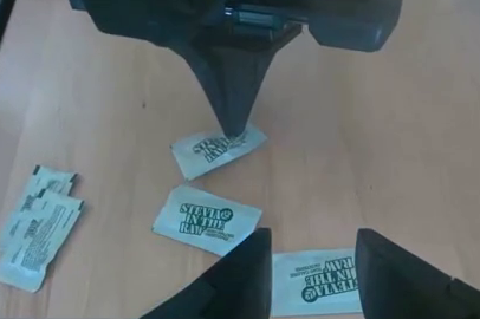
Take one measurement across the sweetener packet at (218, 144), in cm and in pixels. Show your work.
True size ~ 5.8 cm
Edge pixels: (177, 163), (256, 127)
Apparent size = sqrt((256 - 177)**2 + (163 - 127)**2) = 87 px
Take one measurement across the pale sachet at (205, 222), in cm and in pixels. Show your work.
True size ~ 3.4 cm
Edge pixels: (197, 247), (214, 196)
Apparent size = sqrt((214 - 197)**2 + (247 - 196)**2) = 54 px
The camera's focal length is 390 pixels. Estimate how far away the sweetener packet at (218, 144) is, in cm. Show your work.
Depth = focal length * true size / apparent size = 390 * 5.8 / 87 = 26.0 cm
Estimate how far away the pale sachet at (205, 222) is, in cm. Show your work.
Depth = focal length * true size / apparent size = 390 * 3.4 / 54 = 24.6 cm
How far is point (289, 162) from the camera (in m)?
0.248
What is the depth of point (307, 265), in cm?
21.5
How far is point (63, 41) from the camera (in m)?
0.334
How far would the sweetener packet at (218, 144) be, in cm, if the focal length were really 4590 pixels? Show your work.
Depth = focal length * true size / apparent size = 4590 * 5.8 / 87 = 306.0 cm
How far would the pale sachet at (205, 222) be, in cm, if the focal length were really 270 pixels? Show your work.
Depth = focal length * true size / apparent size = 270 * 3.4 / 54 = 17.0 cm
